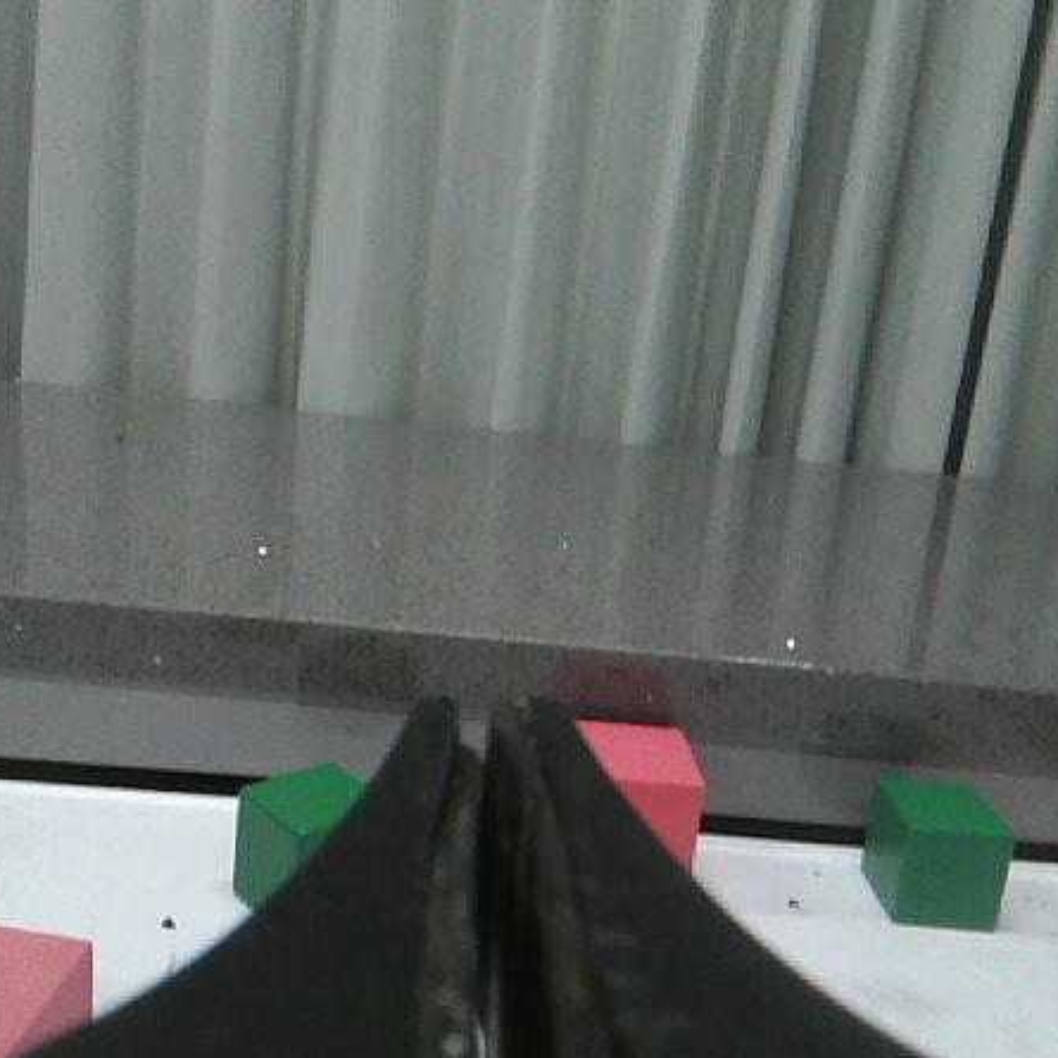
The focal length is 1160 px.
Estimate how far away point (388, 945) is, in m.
0.072
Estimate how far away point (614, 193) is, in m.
1.163
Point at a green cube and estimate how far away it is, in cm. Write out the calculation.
Pixel: (940, 845)
Edges: (931, 923), (945, 783)
Size in pixels = √((945 − 931)² + (923 − 783)²) = 141 px
Physical size ≈ 6.4 cm
Depth = focal length × physical size / size in pixels = 1160 × 6.4 / 141 = 52.7 cm
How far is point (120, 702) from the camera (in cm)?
58.0
